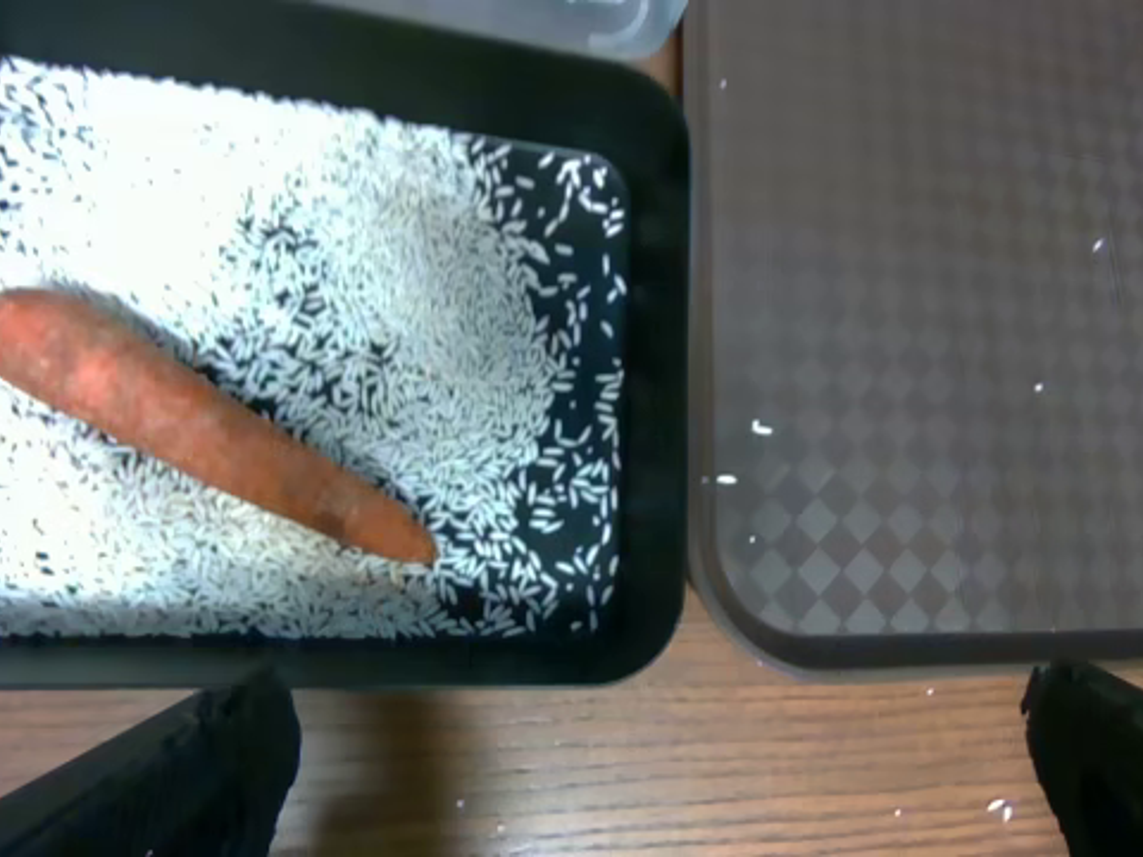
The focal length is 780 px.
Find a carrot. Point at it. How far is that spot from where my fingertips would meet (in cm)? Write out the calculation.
Where the fingertips would meet: pixel (648, 703), depth ≈ 9.5 cm
Carrot: pixel (198, 441), depth ≈ 20.2 cm
Forward = object depth - fingertip depth = 20.2 - 9.5 = 10.7 cm
Right of the fingertips ≈ -11.9 cm
Down from the fingertips ≈ -3.1 cm
Total distance = √(forward² + right² + down²) = √(10.7² + (-11.9)² + (-3.1)²) = 16.3 cm
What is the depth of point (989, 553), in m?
0.289
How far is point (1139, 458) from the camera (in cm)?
31.7
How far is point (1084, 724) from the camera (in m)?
0.084
